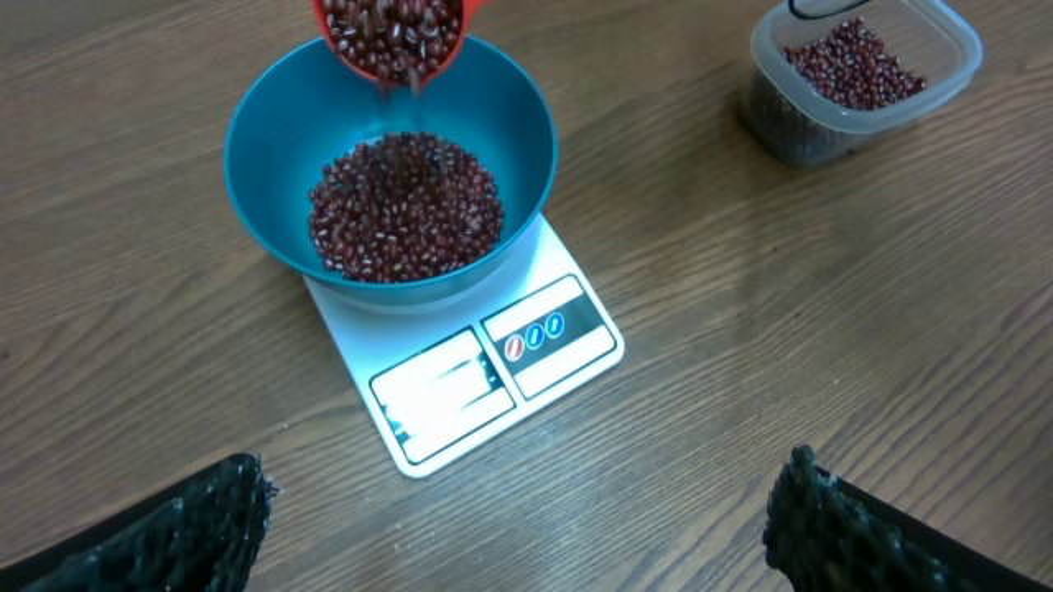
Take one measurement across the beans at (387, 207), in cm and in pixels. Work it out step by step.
Actual size ≈ 11.1 cm
Edges: (313, 207), (500, 207)
Size in the image = 500 - 313 = 187 px
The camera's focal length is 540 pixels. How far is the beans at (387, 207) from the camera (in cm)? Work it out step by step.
Distance = focal length × actual size / size in the image = 540 × 11.1 / 187 = 32.1 cm
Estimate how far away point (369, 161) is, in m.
0.33
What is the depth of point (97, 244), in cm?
34.8
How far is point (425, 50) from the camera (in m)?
0.23
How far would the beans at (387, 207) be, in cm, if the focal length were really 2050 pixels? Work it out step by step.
Distance = focal length × actual size / size in the image = 2050 × 11.1 / 187 = 121.7 cm
